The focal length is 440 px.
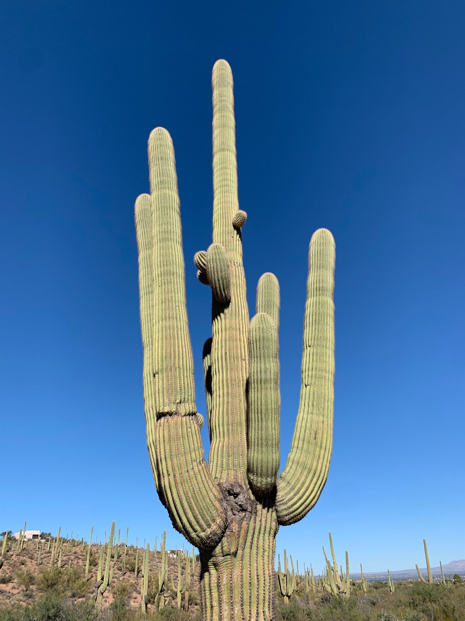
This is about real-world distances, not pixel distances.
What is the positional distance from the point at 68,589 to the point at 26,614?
7.29 m

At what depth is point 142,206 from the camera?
23.9 feet

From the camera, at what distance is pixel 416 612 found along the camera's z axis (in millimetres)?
14109

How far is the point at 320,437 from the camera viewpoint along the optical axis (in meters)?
5.74

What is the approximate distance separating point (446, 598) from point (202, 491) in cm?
1533

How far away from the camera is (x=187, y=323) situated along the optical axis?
5.50 m

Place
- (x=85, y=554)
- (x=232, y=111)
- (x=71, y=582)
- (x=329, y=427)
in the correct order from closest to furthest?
1. (x=329, y=427)
2. (x=232, y=111)
3. (x=71, y=582)
4. (x=85, y=554)

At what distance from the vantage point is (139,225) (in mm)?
7184

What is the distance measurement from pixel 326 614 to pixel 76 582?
10280mm

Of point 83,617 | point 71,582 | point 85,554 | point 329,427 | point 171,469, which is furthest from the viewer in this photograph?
point 85,554

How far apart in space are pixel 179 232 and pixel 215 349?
5.48 feet

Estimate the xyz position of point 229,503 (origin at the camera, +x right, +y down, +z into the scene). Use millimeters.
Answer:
(-31, 2203, 5039)

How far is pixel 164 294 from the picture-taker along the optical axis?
549 centimetres

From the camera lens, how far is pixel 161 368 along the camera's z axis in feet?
16.9

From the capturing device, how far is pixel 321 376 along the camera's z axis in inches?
239

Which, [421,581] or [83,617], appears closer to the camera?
[83,617]

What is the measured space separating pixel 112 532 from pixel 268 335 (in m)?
19.0

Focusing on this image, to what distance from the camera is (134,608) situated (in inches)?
623

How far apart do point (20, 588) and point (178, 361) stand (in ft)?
59.7

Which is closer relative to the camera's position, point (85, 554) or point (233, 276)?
point (233, 276)

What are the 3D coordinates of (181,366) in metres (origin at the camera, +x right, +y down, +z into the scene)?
(-0.60, 0.66, 5.18)

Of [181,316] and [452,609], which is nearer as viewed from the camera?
[181,316]

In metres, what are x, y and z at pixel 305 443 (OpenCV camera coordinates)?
(0.94, 1.71, 5.68)
